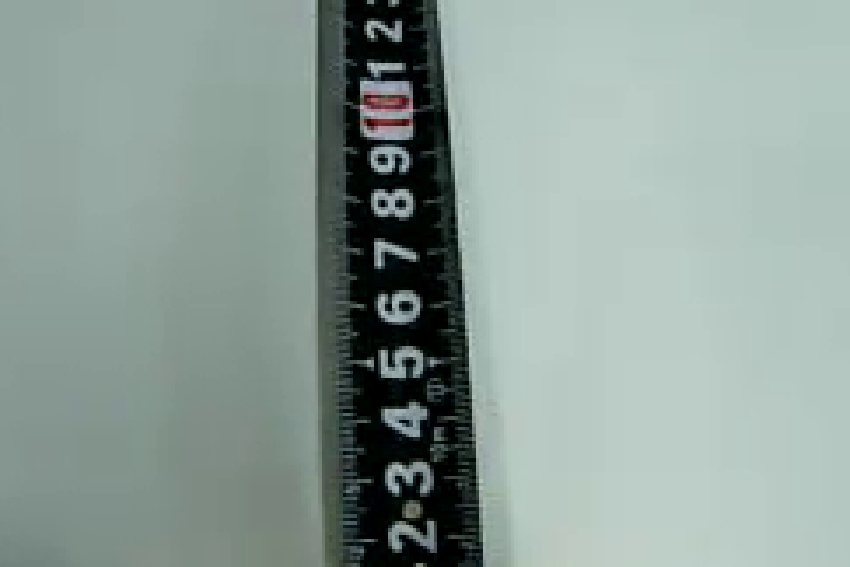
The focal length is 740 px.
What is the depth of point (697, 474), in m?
0.130
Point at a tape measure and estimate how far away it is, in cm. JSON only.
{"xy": [407, 512], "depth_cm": 11.2}
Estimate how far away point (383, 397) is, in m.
0.118
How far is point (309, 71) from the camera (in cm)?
15.6
